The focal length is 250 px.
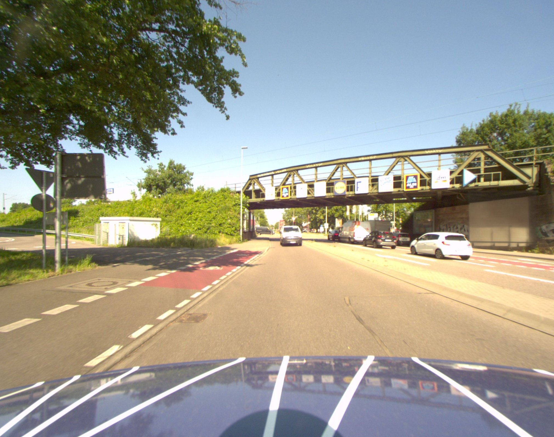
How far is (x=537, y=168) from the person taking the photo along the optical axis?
1756 cm

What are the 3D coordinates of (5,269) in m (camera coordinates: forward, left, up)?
(9.69, 10.10, -1.93)

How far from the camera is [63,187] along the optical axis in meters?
8.03

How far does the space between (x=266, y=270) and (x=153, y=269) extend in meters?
4.34

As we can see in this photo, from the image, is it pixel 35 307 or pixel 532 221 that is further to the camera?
pixel 532 221

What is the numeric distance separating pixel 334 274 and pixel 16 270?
1126cm

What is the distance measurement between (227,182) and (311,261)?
81.7 feet

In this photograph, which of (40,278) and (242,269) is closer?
(40,278)

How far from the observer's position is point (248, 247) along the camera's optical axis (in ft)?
70.1

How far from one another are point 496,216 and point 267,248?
61.4 feet

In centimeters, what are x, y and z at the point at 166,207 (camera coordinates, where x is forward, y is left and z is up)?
(3242, 1388, 139)

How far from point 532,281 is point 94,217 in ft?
172

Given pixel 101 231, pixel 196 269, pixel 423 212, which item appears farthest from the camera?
pixel 423 212

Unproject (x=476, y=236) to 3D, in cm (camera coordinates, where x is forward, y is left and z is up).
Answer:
(2177, -1802, -162)

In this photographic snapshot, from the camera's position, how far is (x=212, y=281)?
803cm

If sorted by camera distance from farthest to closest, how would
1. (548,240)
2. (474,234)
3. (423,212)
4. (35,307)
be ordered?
(423,212)
(474,234)
(548,240)
(35,307)

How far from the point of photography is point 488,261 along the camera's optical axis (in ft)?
44.8

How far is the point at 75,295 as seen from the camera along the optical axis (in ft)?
19.8

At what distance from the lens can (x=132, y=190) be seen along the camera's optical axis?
45608mm

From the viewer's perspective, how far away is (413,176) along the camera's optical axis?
22.0m

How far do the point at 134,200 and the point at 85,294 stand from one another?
44.2 m

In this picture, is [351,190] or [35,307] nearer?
[35,307]

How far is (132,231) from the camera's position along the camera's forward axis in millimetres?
22951
